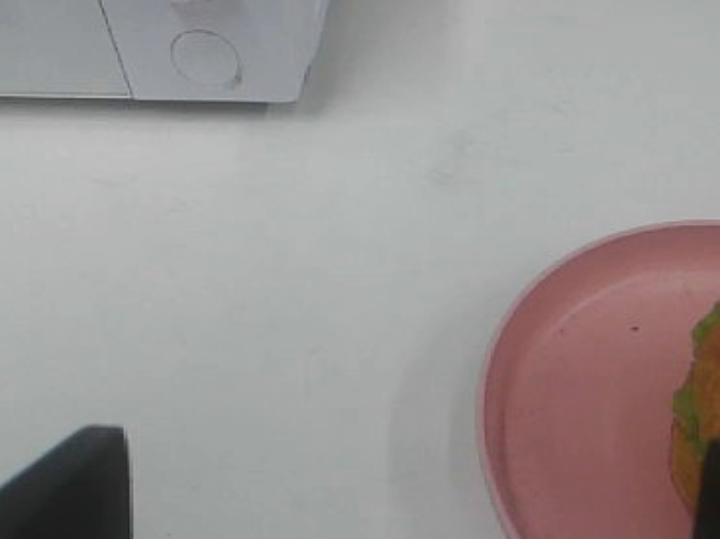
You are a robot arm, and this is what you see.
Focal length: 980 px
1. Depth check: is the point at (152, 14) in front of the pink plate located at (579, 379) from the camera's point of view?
No
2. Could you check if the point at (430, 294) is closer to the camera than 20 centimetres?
No
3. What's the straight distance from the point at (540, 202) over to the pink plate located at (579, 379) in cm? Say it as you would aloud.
Eleven centimetres
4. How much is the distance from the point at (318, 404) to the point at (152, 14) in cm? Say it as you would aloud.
Twenty-two centimetres
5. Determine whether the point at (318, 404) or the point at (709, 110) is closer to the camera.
The point at (318, 404)
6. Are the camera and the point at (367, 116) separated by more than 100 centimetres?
No
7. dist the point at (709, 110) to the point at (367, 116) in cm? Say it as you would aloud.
Eighteen centimetres
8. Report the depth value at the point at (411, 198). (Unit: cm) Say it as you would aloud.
Forty-nine centimetres
